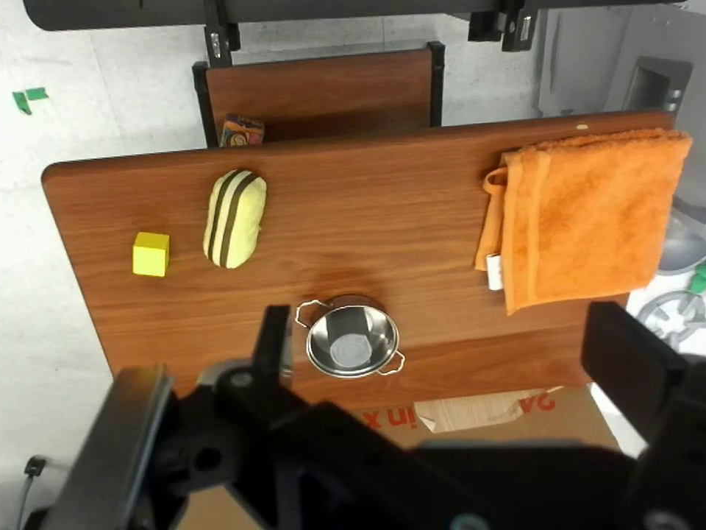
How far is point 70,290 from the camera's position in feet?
4.528

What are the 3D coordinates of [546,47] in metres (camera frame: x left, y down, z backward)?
(-0.381, -0.429, -1.071)

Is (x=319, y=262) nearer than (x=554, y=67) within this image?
Yes

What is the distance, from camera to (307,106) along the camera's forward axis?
1.093 metres

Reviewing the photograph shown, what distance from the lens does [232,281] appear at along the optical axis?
0.563m

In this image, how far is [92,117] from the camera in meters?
1.152

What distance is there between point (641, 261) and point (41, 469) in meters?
1.843

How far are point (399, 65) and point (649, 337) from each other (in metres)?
1.027

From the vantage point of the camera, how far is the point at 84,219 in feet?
1.668

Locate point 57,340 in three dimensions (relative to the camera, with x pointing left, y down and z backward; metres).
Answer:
(0.806, 0.206, -1.462)

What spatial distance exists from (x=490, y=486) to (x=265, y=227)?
46.6 centimetres

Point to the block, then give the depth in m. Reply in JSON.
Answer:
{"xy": [151, 255], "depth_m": 0.503}

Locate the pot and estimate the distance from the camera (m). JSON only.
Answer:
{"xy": [318, 346], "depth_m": 0.597}

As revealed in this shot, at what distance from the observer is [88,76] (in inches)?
43.64

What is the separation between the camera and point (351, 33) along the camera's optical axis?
1.098 metres

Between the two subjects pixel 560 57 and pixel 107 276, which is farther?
pixel 560 57

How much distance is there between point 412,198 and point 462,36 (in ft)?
2.379

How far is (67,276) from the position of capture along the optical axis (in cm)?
135.8

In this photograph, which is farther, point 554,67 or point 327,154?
point 554,67
